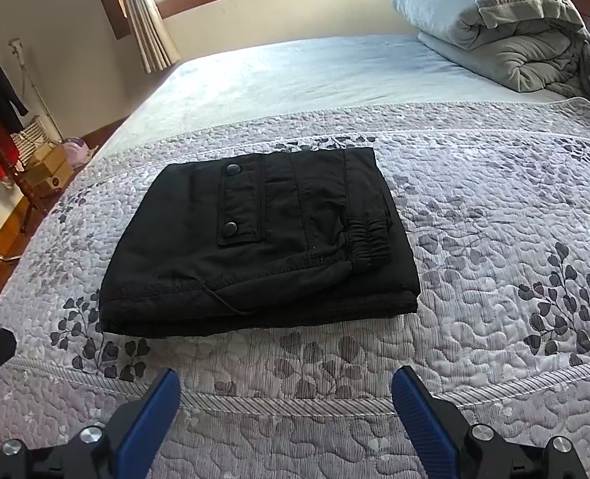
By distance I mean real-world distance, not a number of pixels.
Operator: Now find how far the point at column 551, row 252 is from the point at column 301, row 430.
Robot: ~374mm
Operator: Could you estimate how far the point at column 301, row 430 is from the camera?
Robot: ~240mm
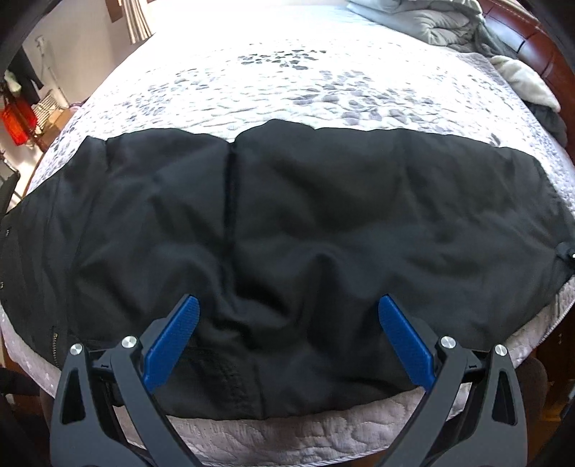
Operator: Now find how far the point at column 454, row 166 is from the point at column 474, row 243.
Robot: ~72mm
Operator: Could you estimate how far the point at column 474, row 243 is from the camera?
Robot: ~128mm
